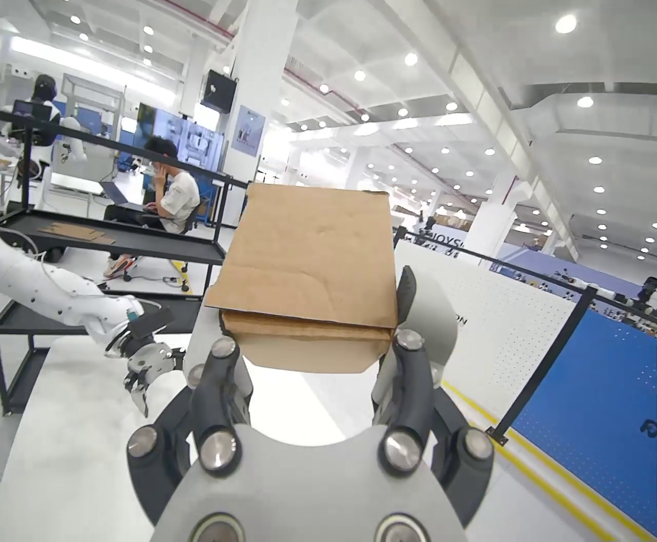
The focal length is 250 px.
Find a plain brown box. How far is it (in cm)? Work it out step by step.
Location: (306, 283)
Opposite edges: (220, 272), (395, 286)
Span in pixels = √((395 - 220)² + (286 - 272)²) = 176 px
Actual span ≈ 7.3 cm
Distance = focal length × actual span / span in pixels = 250 × 7.3 / 176 = 10.4 cm
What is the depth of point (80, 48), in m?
3.610
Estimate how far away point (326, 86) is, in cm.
450.4
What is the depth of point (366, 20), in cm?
281.4
